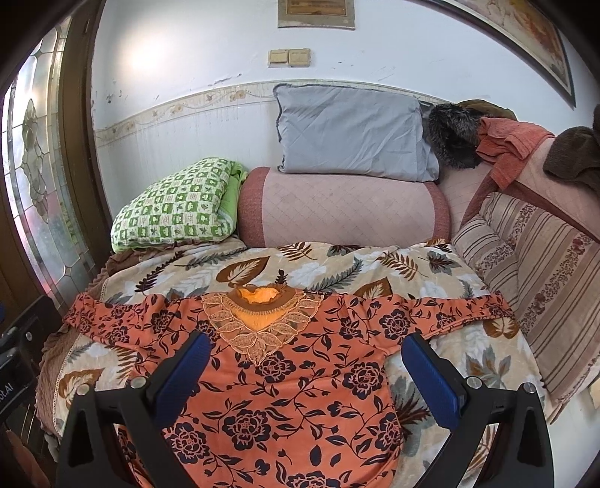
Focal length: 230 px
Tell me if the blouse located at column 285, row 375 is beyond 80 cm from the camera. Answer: no
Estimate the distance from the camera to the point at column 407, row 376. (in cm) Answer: 35.5 cm
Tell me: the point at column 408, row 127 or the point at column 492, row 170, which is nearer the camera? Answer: the point at column 492, row 170
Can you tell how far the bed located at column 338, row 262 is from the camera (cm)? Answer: 67.3 cm
